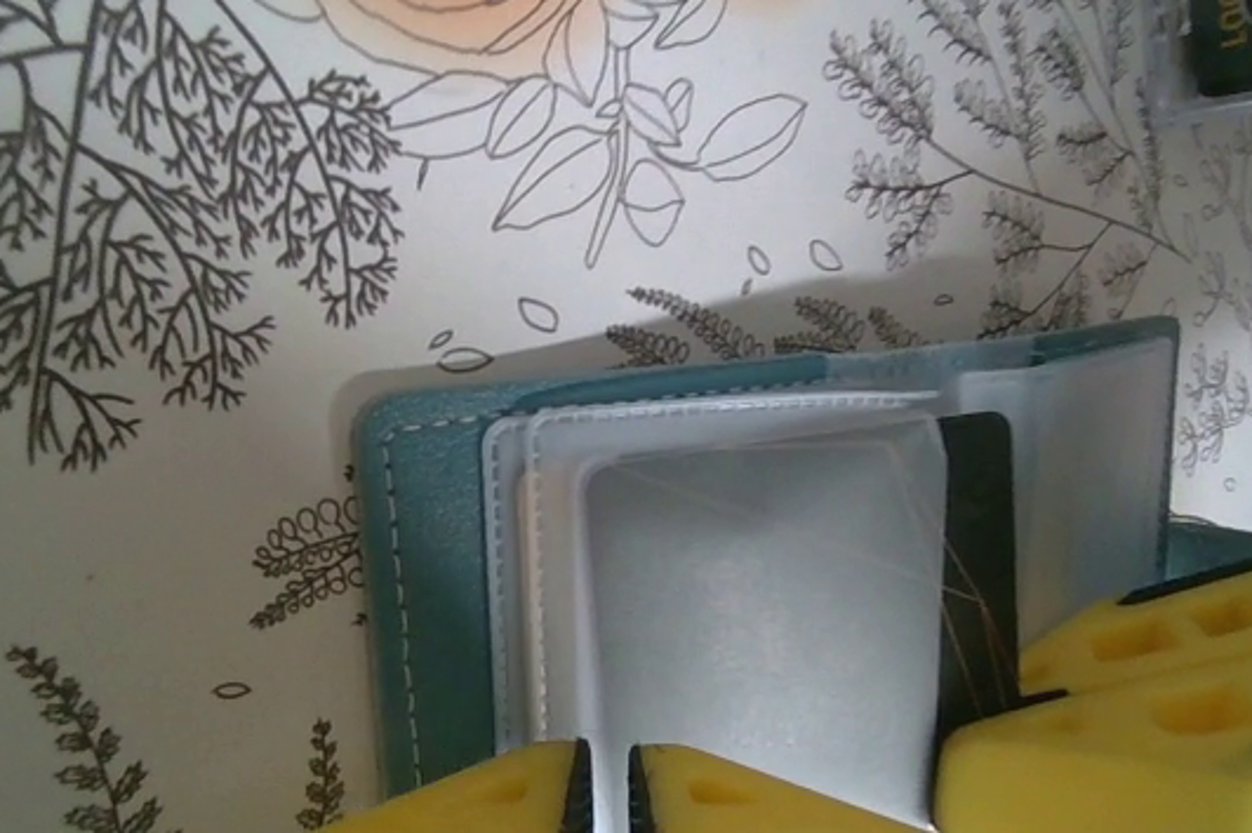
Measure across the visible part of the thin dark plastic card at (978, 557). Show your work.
Physical span ≈ 4.0 cm
Edge pixels: (976, 719), (981, 413)
Apparent span = √((981 - 976)² + (719 - 413)²) = 306 px
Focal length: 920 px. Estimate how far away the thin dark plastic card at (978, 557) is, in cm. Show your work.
Depth = focal length × physical span / apparent span = 920 × 4.0 / 306 = 12.0 cm
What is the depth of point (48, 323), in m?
0.074
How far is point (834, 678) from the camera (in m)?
0.109
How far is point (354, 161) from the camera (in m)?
0.087
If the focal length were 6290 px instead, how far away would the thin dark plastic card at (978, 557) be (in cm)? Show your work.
Depth = focal length × physical span / apparent span = 6290 × 4.0 / 306 = 82.2 cm
